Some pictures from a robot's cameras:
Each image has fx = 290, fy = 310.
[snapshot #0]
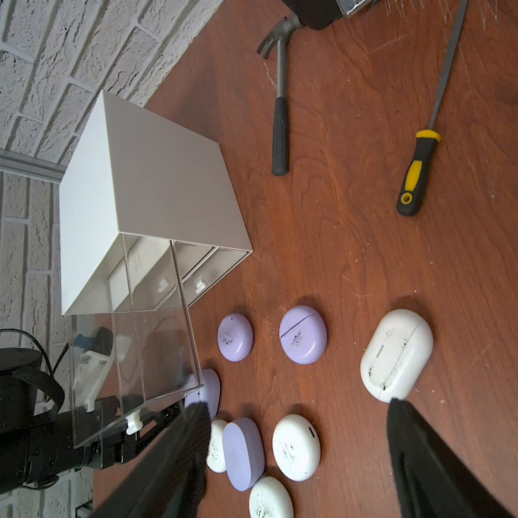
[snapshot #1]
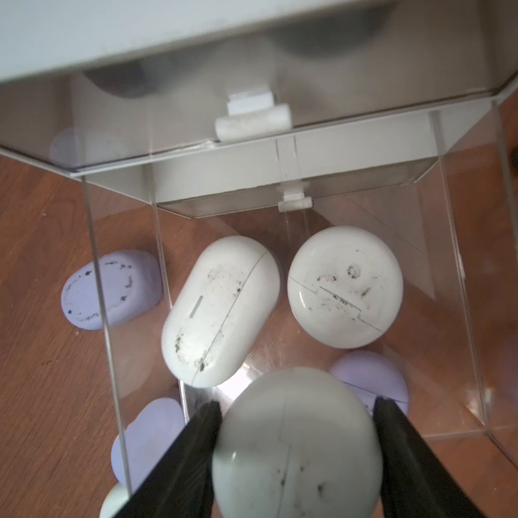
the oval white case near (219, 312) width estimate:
4 cm
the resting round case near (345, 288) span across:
5 cm
